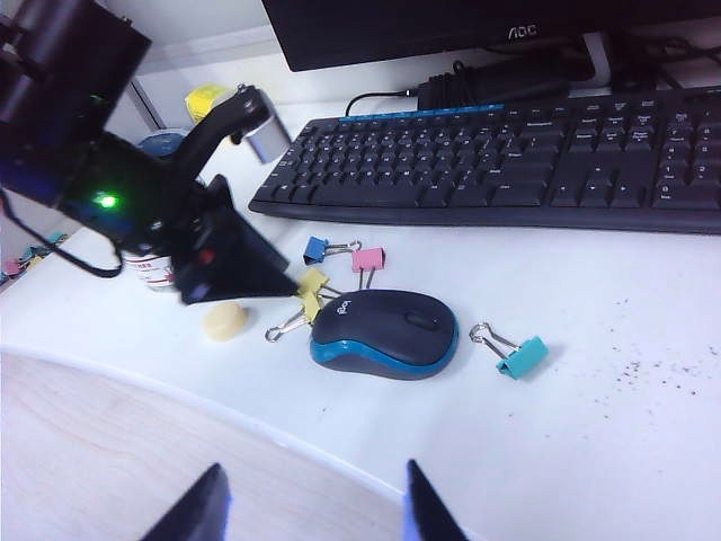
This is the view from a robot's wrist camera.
Query: How far should you strafe to line up with the monitor located at (451, 28)?
A) left: 7.4 cm
B) right: 7.4 cm
Result: B)
Query: Left or right of the claw is the mouse located at (385, 333)?
A) left
B) right
Result: B)
Query: Depth to the mouse located at (385, 333), please.
A) 12.5 cm
B) 19.5 cm
C) 30.5 cm
D) 47.6 cm
Result: C)
